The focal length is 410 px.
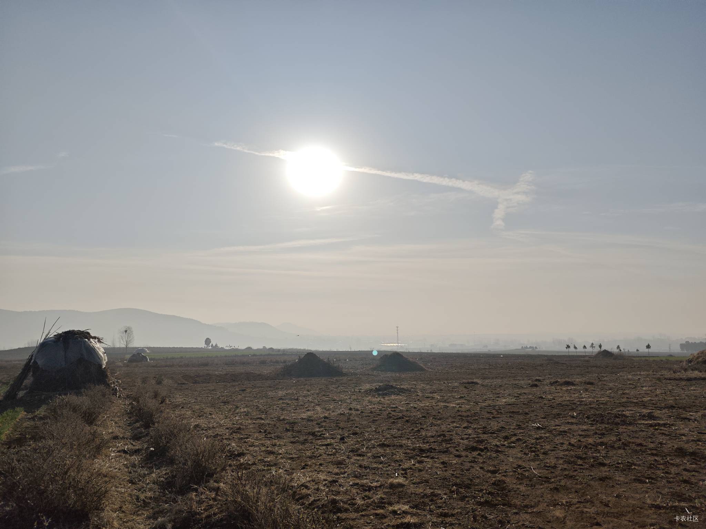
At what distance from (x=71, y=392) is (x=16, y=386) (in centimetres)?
304

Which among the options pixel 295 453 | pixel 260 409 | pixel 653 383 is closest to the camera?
pixel 295 453

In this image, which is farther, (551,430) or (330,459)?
(551,430)

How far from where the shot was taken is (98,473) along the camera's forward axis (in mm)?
9211

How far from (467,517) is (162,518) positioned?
659 cm

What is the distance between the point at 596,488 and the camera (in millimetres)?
9672

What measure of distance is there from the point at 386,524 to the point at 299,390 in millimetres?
27878

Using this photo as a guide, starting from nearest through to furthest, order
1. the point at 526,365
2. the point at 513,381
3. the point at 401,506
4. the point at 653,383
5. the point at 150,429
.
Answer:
1. the point at 401,506
2. the point at 150,429
3. the point at 653,383
4. the point at 513,381
5. the point at 526,365

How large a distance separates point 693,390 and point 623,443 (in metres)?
17.8

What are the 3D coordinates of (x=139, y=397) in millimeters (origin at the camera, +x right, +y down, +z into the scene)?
(-13335, 8328, 25297)

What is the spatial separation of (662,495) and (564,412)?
11257 mm

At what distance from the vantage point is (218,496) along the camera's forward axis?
32.0 ft

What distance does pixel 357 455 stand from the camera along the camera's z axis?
1347 cm

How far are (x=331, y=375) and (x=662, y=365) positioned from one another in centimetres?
4464

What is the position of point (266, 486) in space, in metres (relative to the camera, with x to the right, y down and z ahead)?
(-2.12, 5.45, 9.96)

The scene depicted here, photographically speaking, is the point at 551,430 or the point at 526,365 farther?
the point at 526,365

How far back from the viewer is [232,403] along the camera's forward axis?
2723 centimetres

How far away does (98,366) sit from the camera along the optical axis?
98.5 feet

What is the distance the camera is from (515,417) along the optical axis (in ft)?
62.1

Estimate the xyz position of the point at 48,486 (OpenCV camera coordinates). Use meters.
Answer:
(-6.01, 4.38, 8.02)

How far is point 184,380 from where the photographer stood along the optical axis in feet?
150

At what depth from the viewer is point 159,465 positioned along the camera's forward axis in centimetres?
1288

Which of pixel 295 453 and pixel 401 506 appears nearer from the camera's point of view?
pixel 401 506
